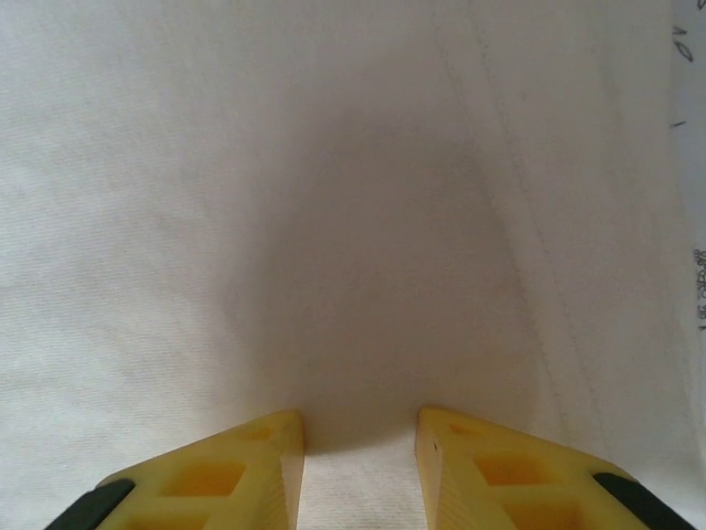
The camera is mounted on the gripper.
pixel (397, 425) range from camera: 9.3 cm
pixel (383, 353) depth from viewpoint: 8.9 cm
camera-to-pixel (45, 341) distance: 9.8 cm
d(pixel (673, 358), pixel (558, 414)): 2.5 cm
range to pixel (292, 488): 8.2 cm
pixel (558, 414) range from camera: 8.8 cm
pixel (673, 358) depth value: 8.4 cm
